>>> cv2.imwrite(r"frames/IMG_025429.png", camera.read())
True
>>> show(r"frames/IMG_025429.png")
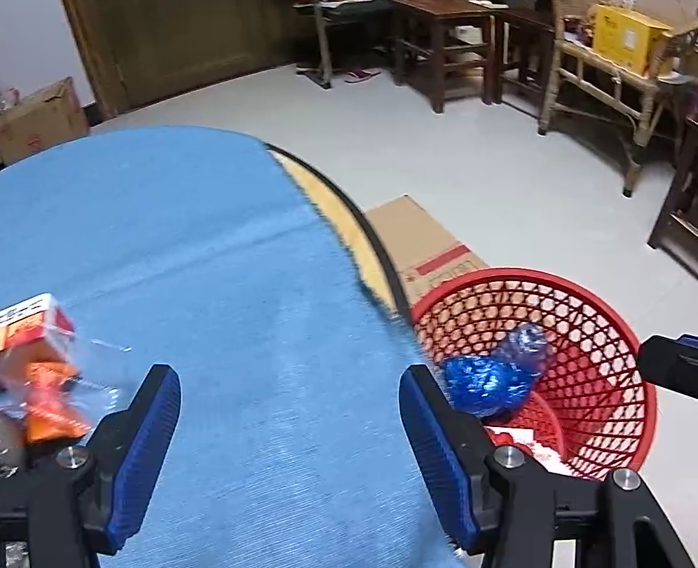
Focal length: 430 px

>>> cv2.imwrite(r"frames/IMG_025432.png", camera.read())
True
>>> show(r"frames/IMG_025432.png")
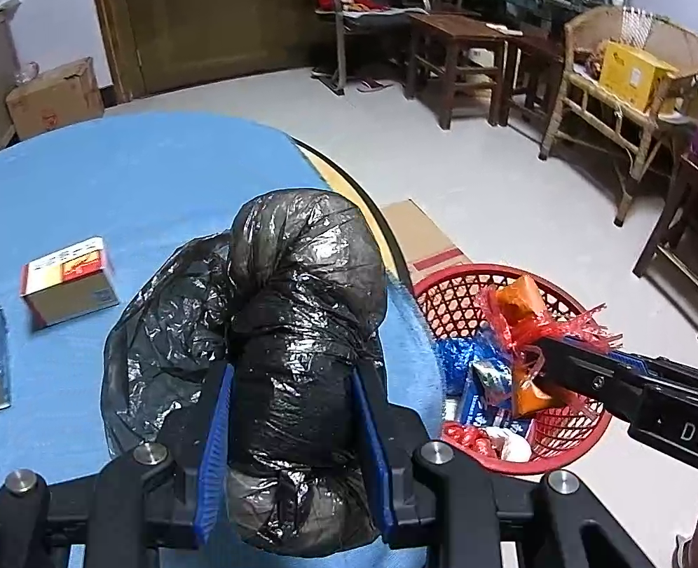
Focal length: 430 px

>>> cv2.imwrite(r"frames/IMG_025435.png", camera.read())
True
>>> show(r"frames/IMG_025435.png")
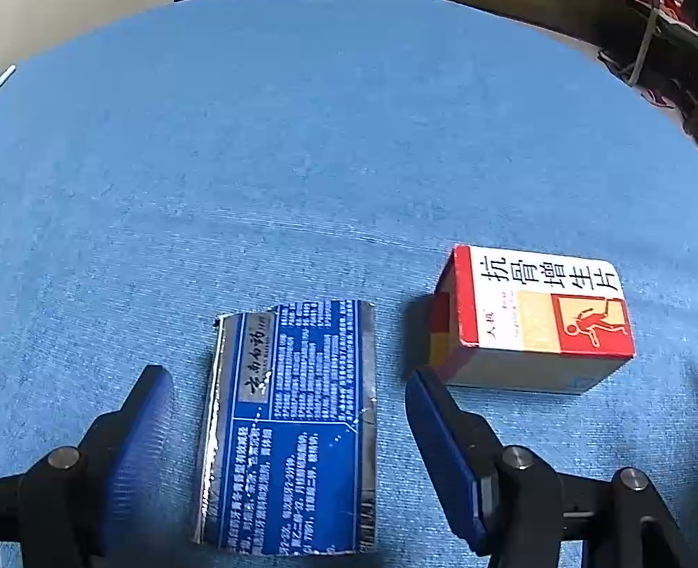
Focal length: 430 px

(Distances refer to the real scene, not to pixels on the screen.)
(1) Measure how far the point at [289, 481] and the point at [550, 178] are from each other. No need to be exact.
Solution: roughly 25 centimeters
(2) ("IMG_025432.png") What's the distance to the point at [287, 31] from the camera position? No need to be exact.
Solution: roughly 236 centimeters
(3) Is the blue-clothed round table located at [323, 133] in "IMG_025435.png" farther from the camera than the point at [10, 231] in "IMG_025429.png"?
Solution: no
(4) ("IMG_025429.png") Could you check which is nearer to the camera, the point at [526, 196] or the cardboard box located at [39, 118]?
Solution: the point at [526, 196]
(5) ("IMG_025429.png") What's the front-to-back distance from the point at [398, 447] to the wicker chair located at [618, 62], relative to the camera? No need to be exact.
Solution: roughly 97 centimeters
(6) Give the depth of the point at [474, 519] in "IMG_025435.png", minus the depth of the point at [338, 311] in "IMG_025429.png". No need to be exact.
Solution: -24 centimeters
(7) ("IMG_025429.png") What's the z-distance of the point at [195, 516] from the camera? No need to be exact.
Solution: roughly 21 centimeters
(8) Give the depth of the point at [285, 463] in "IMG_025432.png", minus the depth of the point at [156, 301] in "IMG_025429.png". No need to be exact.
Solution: -22 centimeters
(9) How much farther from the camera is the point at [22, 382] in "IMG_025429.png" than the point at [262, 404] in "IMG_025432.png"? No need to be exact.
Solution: 14 centimeters
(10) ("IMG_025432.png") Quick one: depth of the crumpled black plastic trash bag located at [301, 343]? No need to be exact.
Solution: roughly 11 centimeters
